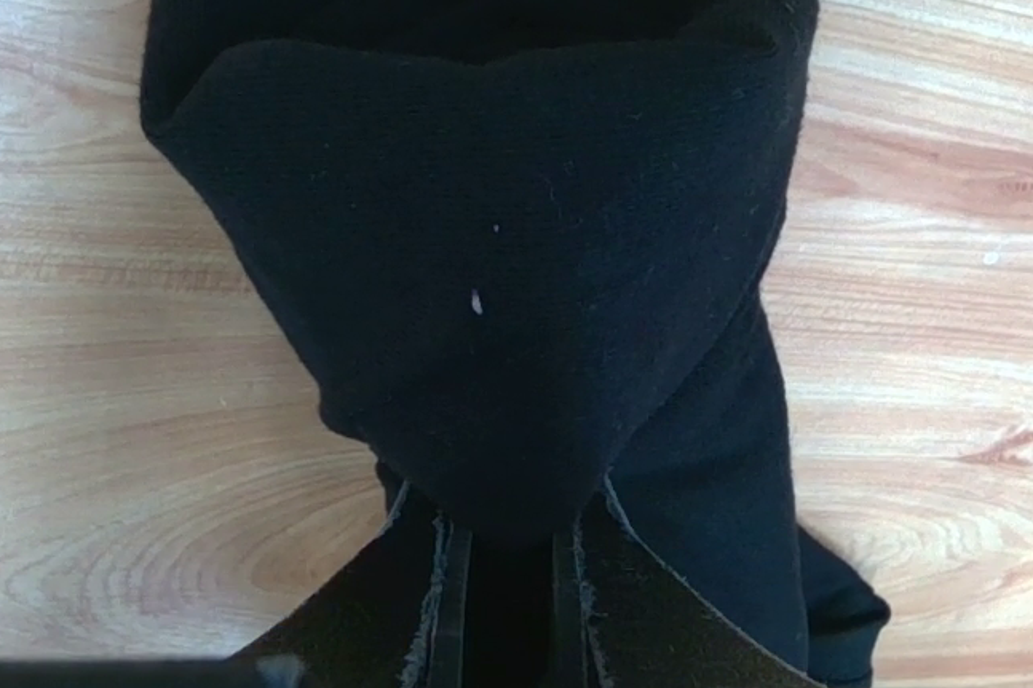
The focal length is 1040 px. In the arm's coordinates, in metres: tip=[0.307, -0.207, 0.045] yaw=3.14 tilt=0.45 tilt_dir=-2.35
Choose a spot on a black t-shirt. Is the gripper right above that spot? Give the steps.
Black t-shirt: at (492, 165)
Spot straight below the gripper: (448, 344)
Offset right in the picture ≈ -0.007 m (measured in the arm's xy plane; from this camera angle, the point appears right of the landing spot)
Offset up in the picture ≈ 0.054 m
Picture right, in the arm's axes = (cos(yaw), sin(yaw)) = (cos(3.14), sin(3.14)) = (-1.000, 0.002)
Picture up, in the arm's axes = (-sin(yaw), cos(yaw)) = (-0.002, -1.000)
Move = offset right × picture right + offset up × picture up = -0.007 × (-1.000, 0.002) + 0.054 × (-0.002, -1.000) = (0.007, -0.054) m
Goal = tip + move = (0.307, -0.207) + (0.007, -0.054) = (0.314, -0.261) m
Length of the move = √(0.007² + (-0.054)²) = 0.054 m
Lined up (within 0.02 m)? 0.054 ≥ 0.02, so no
